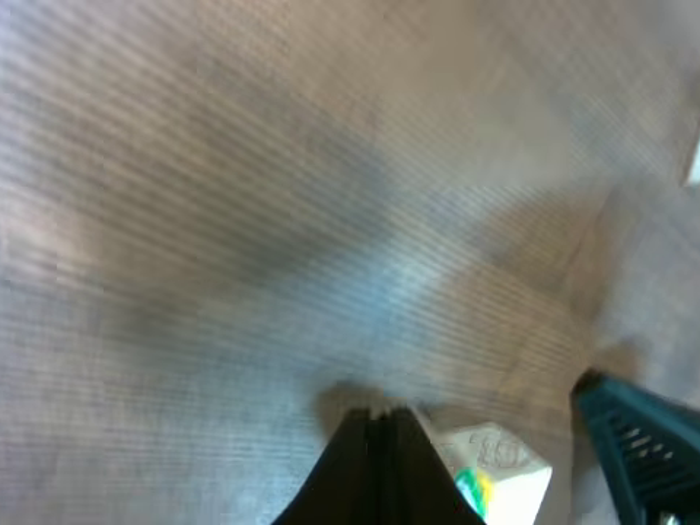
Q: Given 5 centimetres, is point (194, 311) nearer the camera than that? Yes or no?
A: No
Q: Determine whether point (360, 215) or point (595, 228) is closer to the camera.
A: Point (360, 215)
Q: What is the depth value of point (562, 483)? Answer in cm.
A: 22.9 centimetres
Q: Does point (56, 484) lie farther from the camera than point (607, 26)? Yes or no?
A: No
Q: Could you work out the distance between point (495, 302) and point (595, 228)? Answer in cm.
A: 5.5 centimetres
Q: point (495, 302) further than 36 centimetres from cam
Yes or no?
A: No
